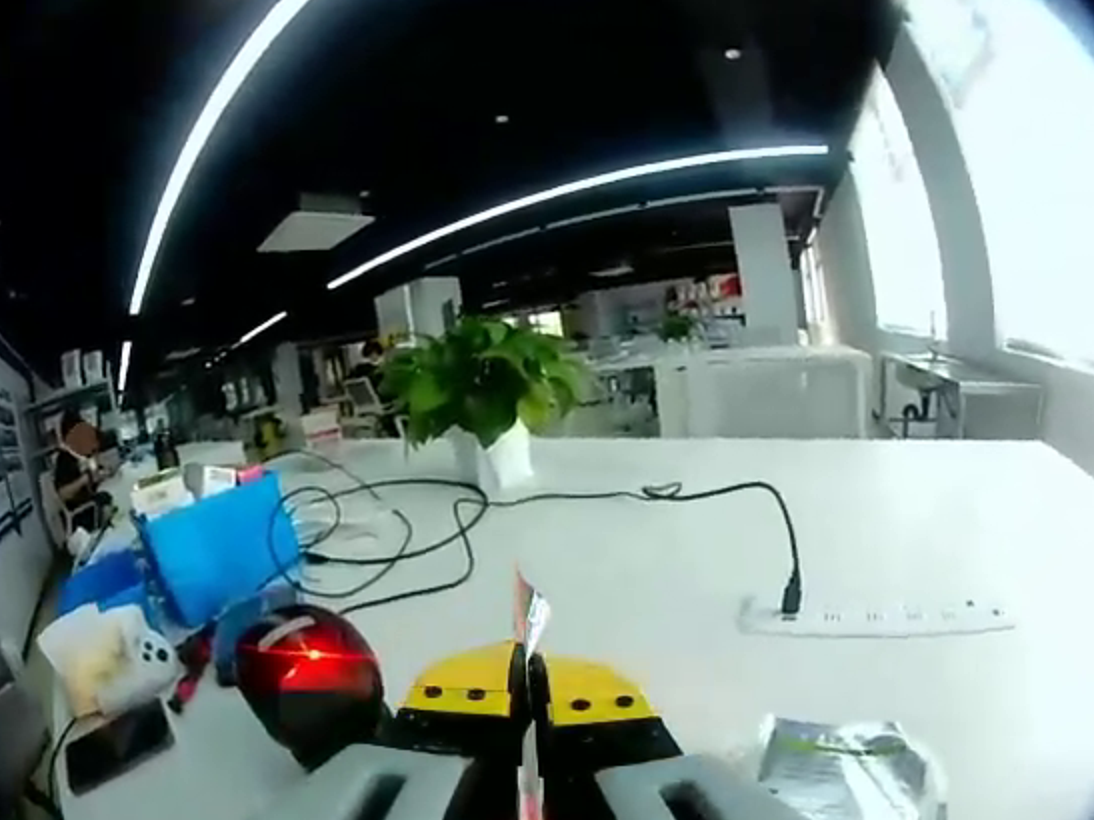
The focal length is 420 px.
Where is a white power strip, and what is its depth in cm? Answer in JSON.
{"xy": [867, 625], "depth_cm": 26.1}
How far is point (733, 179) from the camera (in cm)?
357.5
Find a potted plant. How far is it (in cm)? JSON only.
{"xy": [485, 385], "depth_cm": 66.4}
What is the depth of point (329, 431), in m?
1.123
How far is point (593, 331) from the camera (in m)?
5.395
